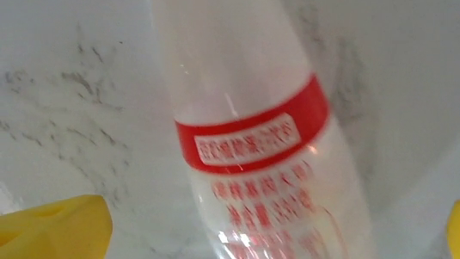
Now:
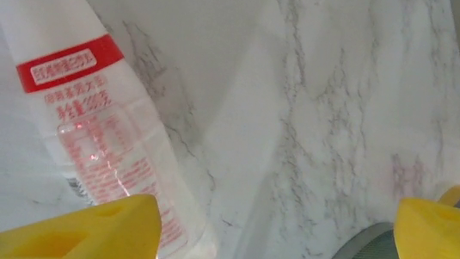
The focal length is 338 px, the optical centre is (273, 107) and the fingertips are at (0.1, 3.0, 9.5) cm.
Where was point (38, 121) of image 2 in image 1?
[203, 206]
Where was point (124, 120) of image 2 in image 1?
[329, 236]
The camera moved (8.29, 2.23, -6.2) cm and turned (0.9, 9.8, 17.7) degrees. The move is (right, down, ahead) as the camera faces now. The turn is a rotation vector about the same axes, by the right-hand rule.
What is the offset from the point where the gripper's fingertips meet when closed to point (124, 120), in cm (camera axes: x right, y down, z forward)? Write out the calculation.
Same point in image 1: (329, 236)
Lens distortion: small
With the camera's turn undone = (329, 236) rotated by (-0.9, -9.8, -17.7) degrees = (308, 225)
Shift in x = 308 - 124 = 184 px
Pixels from centre = 308 - 273 = 35 px
Depth = (focal length * move right - pixels from centre * move ahead) / shift = (338 * 8.29 - 35 * (-6.2)) / 184 = (2802.02 - (-217)) / 184 = 3019.02 / 184 = 16.4 cm
Right of the camera = (x - centre x) * depth / focal length = (124 - 273) * 16.4 / 338 = -7.2 cm
Down from the camera = (y - centre y) * depth / focal length = (120 - 107) * 16.4 / 338 = 0.6 cm
From the fingertips = (right, down, depth) - fingertips = (-7.2, 0.6, 16.4) - (0.1, 3.0, 9.5) = (-7.3, -2.4, 6.9) cm
Between the fingers? no
